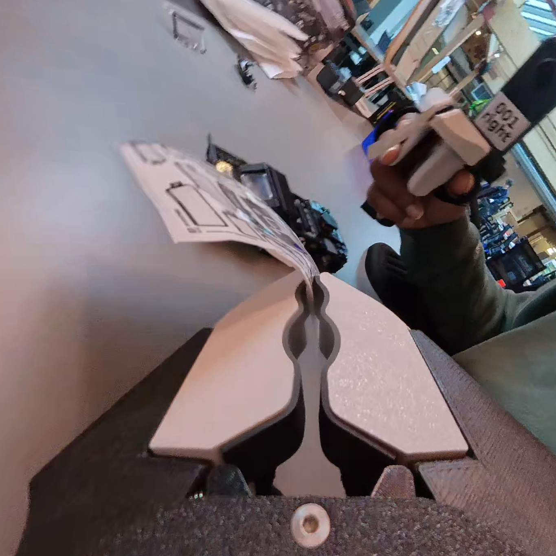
How far back from the lens is the point at <297, 124>?
Answer: approximately 0.53m
Tell me by how much the point at <29, 448> is farther from the camera than the point at <488, 479>.
Answer: approximately 0.07m
I'm trying to figure out if the smooth grey worktop at <30, 120> or the thin white sticker sheet at <204, 201> is closer to the camera. Which?
Answer: the thin white sticker sheet
Estimate the distance between the camera and the point at <134, 314>.
Answer: approximately 0.17m
